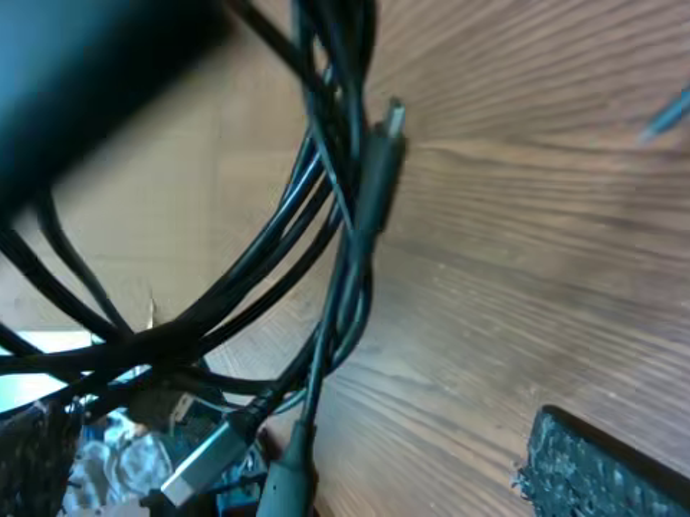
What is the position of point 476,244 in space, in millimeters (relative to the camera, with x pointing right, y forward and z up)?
(80, 294, 8)

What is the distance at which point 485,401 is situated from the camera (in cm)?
28.4

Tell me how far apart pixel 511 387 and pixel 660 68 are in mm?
169

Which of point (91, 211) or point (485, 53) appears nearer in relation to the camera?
point (485, 53)

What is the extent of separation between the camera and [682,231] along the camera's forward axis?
0.643ft

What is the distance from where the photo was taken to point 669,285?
0.654 feet

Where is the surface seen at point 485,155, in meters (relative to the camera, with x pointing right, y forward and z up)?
(0.085, 0.290, 0.063)

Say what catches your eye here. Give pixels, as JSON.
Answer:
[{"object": "cables", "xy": [341, 246]}]

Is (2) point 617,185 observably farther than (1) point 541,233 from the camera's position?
No

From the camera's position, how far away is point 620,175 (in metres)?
0.218

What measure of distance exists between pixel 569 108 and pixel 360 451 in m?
0.310

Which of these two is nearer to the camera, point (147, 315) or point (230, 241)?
point (230, 241)

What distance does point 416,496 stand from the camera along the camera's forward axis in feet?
1.105

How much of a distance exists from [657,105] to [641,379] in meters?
0.116

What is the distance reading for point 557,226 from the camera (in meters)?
0.245

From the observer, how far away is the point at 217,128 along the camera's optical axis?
932 mm

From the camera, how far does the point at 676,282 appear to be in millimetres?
197

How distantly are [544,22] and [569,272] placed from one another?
135mm
